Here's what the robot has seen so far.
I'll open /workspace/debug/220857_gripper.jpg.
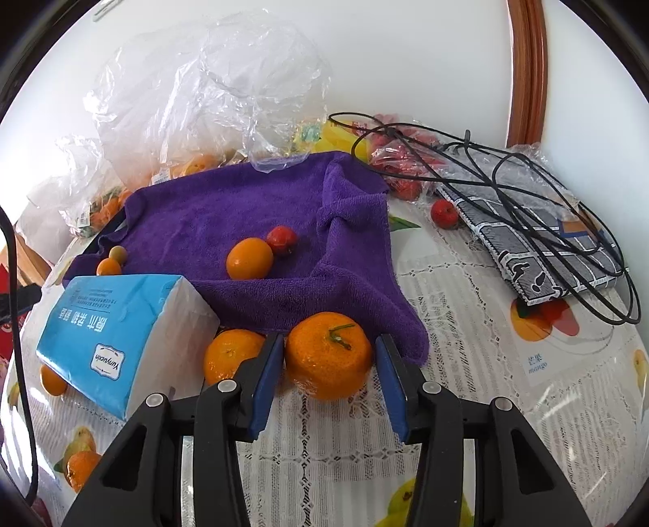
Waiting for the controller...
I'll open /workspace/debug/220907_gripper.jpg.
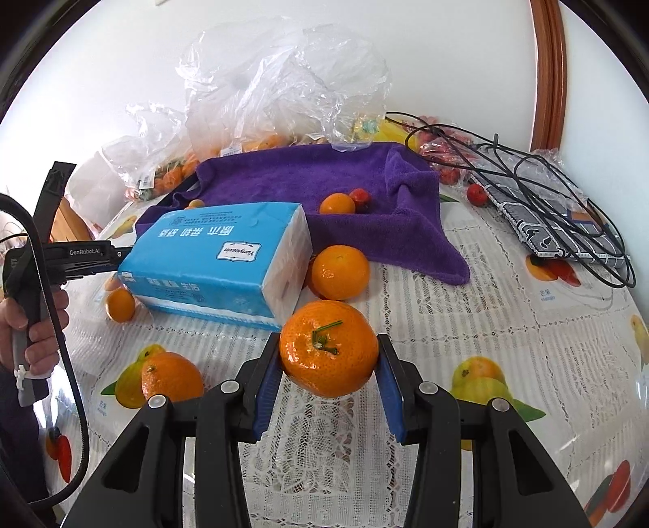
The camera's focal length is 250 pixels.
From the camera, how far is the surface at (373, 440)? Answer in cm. around 11.4 cm
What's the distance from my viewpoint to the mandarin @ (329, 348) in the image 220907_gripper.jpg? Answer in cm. around 9.1 cm
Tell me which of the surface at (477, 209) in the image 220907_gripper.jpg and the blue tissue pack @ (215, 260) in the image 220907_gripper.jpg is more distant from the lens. the surface at (477, 209) in the image 220907_gripper.jpg
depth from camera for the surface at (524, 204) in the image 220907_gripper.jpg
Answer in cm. around 22.0 cm
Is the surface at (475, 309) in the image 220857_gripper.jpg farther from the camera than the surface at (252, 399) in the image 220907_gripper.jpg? yes
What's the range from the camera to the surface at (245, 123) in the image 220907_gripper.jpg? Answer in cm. around 33.9 cm
